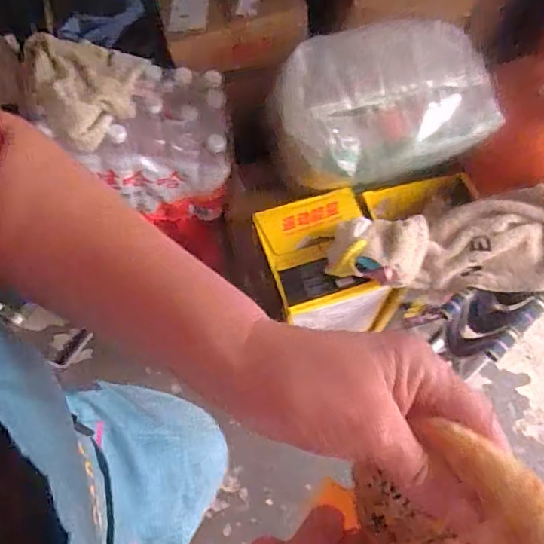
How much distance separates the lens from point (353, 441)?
0.669ft

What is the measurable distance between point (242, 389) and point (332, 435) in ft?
0.14

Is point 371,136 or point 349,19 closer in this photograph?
point 371,136

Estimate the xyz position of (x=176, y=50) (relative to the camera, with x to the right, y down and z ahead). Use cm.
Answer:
(-20.2, -46.8, 108.0)

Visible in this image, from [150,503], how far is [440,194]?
0.83 m

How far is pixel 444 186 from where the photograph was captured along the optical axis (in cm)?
108.0

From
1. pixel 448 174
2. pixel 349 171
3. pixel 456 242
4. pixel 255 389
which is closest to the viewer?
pixel 255 389

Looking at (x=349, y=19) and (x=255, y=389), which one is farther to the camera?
(x=349, y=19)

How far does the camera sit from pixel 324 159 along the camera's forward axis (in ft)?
2.83

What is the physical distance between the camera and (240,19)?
1039mm

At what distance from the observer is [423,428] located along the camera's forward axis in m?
0.22

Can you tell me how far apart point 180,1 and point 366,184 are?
1.648 feet

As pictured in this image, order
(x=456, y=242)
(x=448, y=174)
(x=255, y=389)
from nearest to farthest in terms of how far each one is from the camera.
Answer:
(x=255, y=389)
(x=456, y=242)
(x=448, y=174)

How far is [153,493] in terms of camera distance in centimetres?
58.4

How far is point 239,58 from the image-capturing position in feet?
3.64

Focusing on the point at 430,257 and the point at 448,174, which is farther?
the point at 448,174

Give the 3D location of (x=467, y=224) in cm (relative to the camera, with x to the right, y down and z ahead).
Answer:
(36.7, -8.8, 95.9)

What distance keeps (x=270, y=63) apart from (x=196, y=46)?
16.7cm

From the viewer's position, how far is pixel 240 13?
1026 millimetres

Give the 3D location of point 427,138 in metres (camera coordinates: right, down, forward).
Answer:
(0.263, -0.226, 0.861)

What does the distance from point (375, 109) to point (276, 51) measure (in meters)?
0.34

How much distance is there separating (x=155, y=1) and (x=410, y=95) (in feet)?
1.68

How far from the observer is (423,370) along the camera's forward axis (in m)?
0.22
